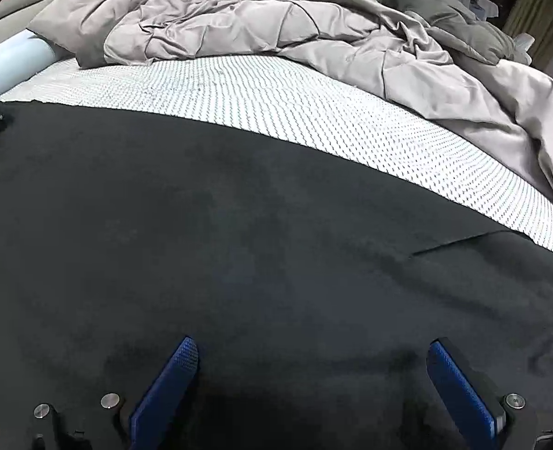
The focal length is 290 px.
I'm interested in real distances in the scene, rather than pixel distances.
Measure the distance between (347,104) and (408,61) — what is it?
0.201 m

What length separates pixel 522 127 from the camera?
1.184ft

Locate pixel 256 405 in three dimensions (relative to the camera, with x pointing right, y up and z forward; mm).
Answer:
(-10, -73, 100)

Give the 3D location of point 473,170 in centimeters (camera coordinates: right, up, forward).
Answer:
(26.5, 8.4, 31.8)

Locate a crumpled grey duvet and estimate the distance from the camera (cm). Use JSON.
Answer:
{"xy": [254, 17], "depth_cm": 50.8}

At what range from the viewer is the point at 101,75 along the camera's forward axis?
1.419 feet

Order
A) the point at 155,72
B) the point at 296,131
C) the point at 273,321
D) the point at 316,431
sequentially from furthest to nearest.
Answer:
the point at 155,72 → the point at 296,131 → the point at 273,321 → the point at 316,431

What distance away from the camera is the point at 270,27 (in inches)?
20.27

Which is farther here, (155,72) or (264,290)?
(155,72)

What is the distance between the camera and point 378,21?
495 mm

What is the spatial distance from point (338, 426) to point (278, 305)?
64 millimetres

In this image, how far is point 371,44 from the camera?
47.9cm

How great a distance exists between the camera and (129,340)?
0.374 feet

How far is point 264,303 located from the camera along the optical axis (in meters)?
0.136

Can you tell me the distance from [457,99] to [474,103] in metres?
0.035

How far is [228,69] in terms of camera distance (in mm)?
444

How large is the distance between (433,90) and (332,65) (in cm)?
19.9
